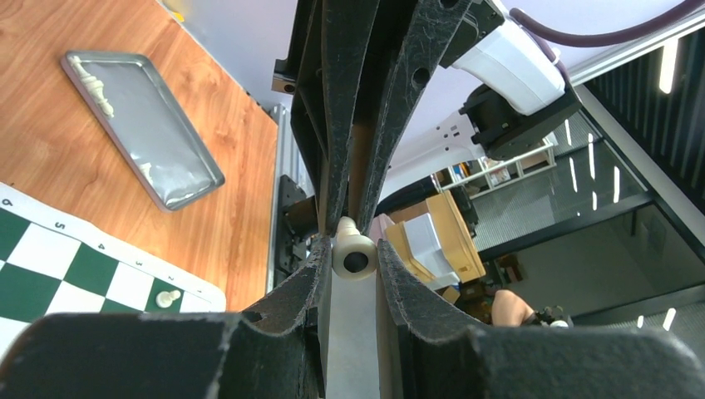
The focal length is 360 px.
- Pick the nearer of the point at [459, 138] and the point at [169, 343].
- the point at [169, 343]
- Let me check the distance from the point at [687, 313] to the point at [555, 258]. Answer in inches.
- around 46.7 inches
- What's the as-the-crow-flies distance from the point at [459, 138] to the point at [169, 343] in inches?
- around 19.4 inches
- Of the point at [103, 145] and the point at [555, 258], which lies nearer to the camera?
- the point at [103, 145]
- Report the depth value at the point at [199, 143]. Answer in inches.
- around 19.3 inches
